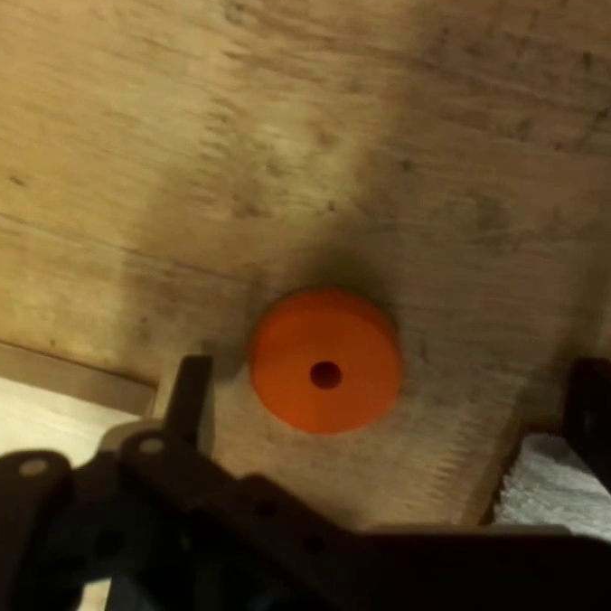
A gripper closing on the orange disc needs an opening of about 4 cm.
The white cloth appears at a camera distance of 16 cm.
